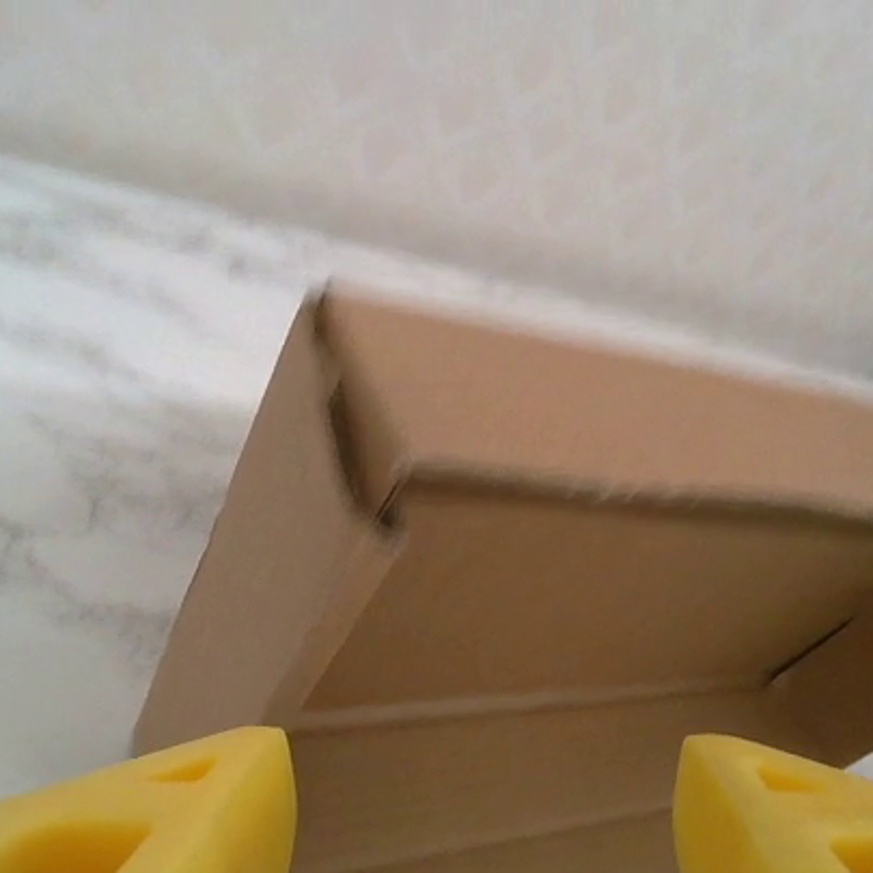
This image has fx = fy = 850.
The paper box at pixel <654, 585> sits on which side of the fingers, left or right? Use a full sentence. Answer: In the photo, the paper box at pixel <654, 585> is found to the right of the gripper.
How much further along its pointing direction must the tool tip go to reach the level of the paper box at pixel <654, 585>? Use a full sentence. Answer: The axial distance from the jaws to the paper box at pixel <654, 585> is 0.143 meters.
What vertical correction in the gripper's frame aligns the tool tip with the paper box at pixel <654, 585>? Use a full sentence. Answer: The gripper's vertical error to the paper box at pixel <654, 585>, expressed in its own frame, is 0.071 meters down.
